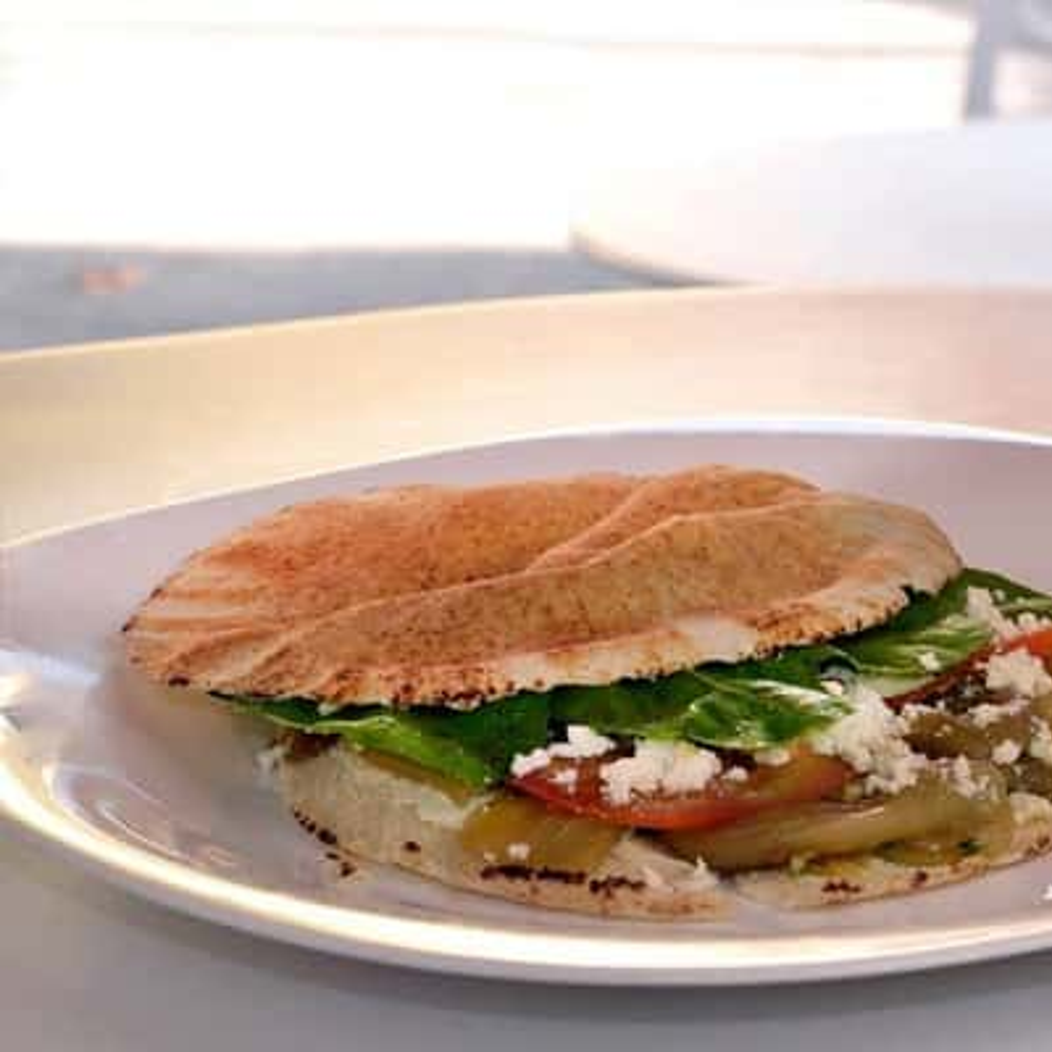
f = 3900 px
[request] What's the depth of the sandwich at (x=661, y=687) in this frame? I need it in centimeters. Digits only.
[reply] 62.8
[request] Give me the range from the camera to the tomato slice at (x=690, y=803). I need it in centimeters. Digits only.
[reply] 61.5
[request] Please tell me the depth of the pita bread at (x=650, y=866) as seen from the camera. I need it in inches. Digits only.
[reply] 24.1
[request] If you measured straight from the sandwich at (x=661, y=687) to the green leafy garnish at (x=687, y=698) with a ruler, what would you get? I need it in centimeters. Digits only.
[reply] 0.5
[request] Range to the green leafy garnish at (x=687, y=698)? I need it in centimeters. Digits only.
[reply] 62.6
